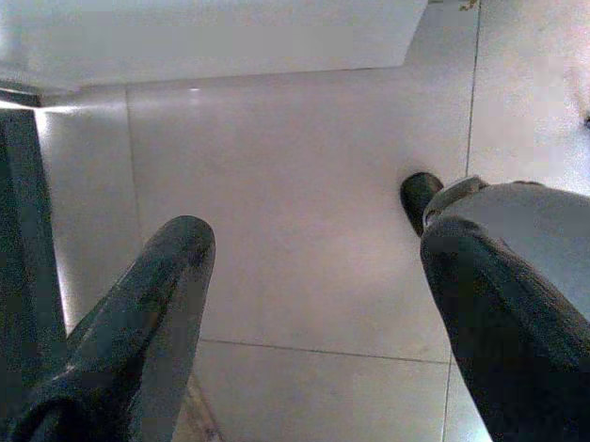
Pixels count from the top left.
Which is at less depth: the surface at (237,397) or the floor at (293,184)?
The floor at (293,184)
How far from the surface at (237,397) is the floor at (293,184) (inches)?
Approximately 16.4 inches
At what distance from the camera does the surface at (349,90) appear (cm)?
Approximately 58.2 centimeters
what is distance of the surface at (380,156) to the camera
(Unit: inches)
Approximately 23.3 inches
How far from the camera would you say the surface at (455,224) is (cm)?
Approximately 9.3 centimeters
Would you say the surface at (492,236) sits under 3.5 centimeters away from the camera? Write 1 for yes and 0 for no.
0
